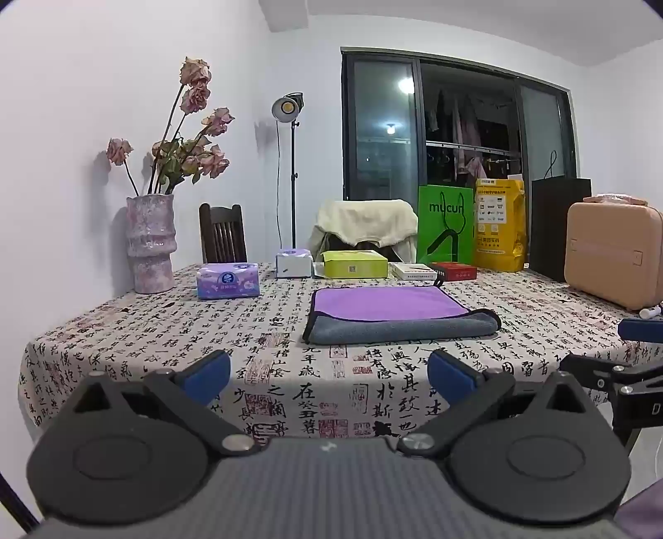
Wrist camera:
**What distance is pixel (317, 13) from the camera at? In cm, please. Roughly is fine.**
201

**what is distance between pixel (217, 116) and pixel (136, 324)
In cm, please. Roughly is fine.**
56

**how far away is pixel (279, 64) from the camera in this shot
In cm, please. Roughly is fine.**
214

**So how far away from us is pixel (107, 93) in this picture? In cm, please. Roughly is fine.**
52

